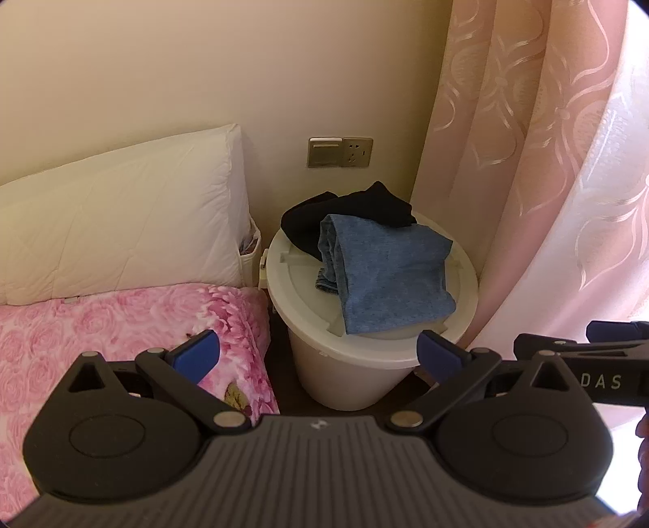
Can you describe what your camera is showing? A corner of a bedroom with a bed on the left, a pink curtain on the right, and folded blue and black cloth on top of a white lidded container between them.
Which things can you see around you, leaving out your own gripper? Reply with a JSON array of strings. ["white pillow", "pink floral bedding", "white round bin with a lid", "folded blue cloth", "black cloth", "wall socket", "pink curtain"]
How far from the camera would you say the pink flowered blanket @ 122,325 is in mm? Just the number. 515
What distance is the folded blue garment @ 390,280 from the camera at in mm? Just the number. 555
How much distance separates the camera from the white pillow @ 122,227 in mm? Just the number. 505
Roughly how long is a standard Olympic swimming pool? 50 metres
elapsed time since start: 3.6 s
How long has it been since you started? 3.6 seconds
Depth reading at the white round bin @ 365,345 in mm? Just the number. 522
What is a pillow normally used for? Resting the head while sleeping
